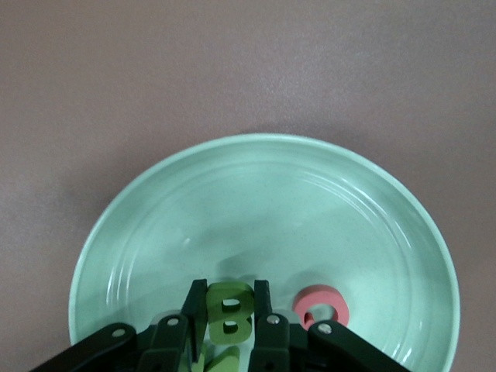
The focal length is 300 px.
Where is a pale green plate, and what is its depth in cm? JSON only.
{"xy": [290, 211], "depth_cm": 16.5}
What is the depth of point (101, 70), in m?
0.156
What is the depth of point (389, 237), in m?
0.162
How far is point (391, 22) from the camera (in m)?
0.153
